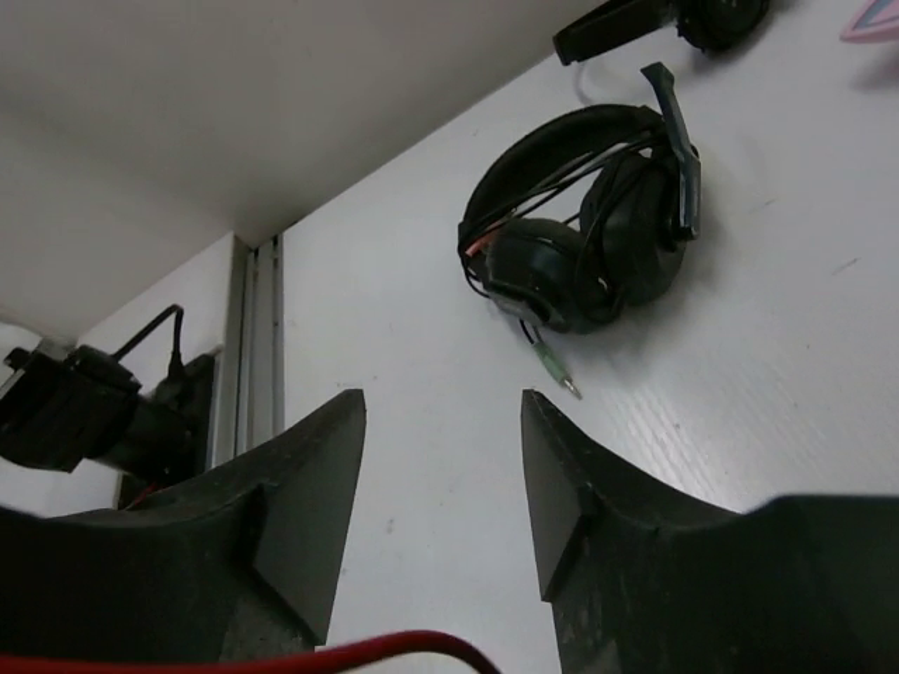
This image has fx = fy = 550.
<question>Tool tip moves 30 centimeters along its heading. Still short of the headphones at x=566, y=280 afterwards? Reply YES or NO.</question>
<answer>NO</answer>
<question>Is the headphones at x=566, y=280 to the gripper's left or to its right?</question>
<answer>right</answer>
